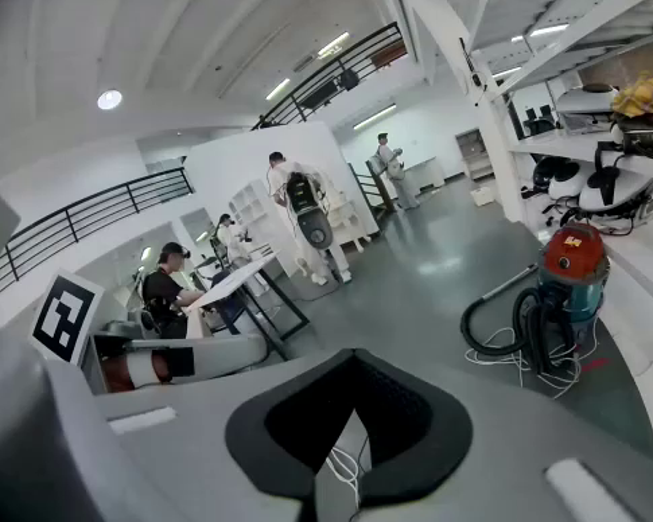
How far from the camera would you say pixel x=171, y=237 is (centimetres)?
452.3 cm
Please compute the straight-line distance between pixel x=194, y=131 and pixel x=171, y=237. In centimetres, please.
355.4 cm
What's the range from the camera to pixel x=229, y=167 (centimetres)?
379.9 cm
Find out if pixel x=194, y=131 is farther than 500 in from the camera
No
